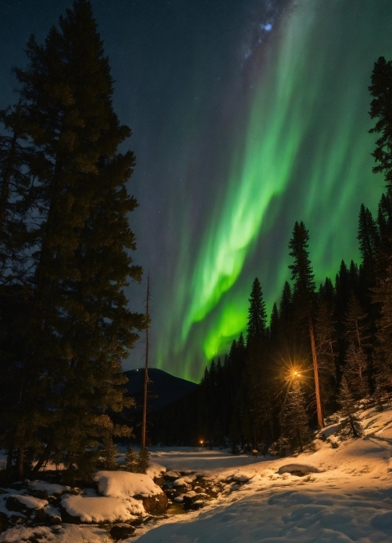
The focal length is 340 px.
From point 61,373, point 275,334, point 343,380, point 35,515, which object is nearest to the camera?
point 35,515

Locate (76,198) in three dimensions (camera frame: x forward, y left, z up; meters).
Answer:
(15.61, 5.29, 3.20)

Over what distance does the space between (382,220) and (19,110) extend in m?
74.5

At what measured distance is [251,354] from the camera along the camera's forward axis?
52.7 metres

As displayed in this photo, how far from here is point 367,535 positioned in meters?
5.07

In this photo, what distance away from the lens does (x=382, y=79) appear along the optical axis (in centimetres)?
1711

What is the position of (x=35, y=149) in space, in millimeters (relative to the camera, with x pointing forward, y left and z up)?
(15985, 7186, 5433)

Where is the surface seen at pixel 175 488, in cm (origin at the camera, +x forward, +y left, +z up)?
(2019, 121, -1306)

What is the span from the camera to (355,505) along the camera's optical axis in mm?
6856

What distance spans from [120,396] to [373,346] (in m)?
32.0

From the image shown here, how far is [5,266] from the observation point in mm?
15081

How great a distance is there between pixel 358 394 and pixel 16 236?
32850 millimetres

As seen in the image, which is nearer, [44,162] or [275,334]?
[44,162]

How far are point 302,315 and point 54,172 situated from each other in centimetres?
2188

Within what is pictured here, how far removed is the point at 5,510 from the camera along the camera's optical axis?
11.0 metres

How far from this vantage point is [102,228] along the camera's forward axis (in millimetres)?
16591

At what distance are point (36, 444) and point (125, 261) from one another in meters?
8.50

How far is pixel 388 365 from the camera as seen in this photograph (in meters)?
28.3

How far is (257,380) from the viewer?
1922 inches

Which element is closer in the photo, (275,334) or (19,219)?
(19,219)

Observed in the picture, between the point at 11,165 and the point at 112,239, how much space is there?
5166 millimetres

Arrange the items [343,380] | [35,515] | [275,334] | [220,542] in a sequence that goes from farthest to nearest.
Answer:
[275,334] > [343,380] > [35,515] > [220,542]

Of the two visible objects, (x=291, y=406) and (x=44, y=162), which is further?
(x=291, y=406)
